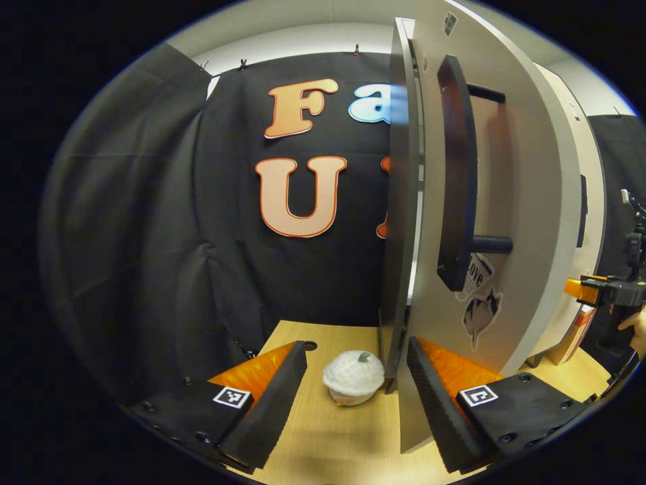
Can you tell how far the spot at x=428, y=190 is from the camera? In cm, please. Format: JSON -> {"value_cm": 27.0}
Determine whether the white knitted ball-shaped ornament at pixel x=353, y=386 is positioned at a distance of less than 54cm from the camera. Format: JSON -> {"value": true}
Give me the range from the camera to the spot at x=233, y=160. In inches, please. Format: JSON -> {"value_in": 27.9}
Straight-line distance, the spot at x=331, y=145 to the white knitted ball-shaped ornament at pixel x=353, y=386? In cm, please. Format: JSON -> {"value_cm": 75.6}
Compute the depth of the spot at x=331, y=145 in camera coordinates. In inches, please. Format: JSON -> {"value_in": 25.5}
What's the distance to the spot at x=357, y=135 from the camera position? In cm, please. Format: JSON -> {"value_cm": 62.8}
